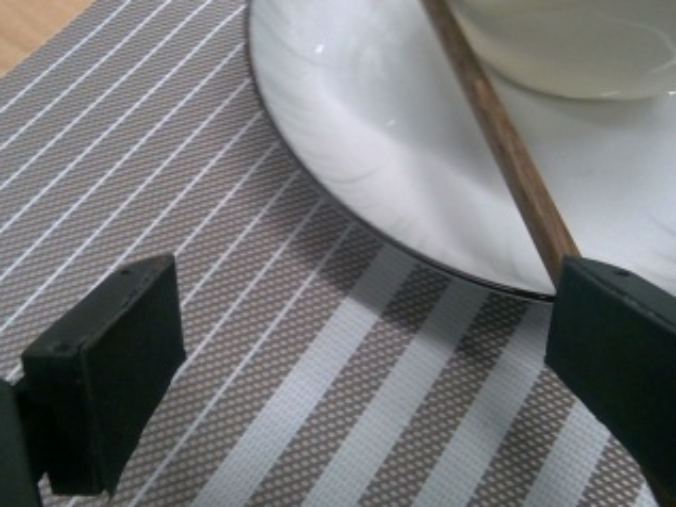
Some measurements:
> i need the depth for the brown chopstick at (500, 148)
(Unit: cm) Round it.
11 cm, roughly.
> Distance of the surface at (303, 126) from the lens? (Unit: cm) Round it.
Around 14 cm.
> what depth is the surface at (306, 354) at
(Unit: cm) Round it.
Somewhere near 13 cm.
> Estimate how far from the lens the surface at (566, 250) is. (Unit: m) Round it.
The camera is 0.10 m from the surface at (566, 250).
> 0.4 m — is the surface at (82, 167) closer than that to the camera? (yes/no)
Yes.
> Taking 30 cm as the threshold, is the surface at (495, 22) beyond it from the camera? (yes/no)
No.
